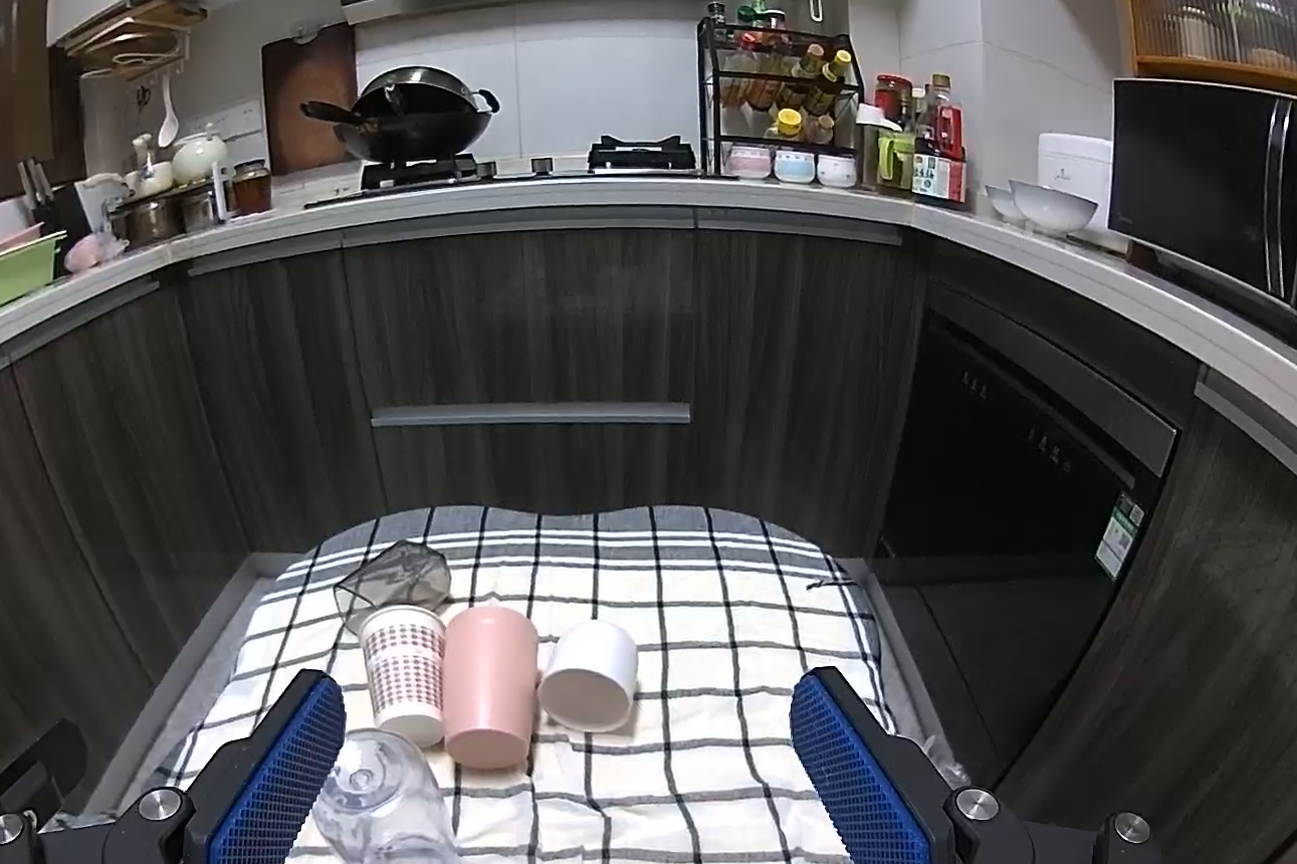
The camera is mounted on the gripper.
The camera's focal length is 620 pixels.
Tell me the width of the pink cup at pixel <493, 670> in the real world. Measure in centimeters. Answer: About 6.6 centimetres.
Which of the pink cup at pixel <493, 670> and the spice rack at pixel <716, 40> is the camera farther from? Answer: The spice rack.
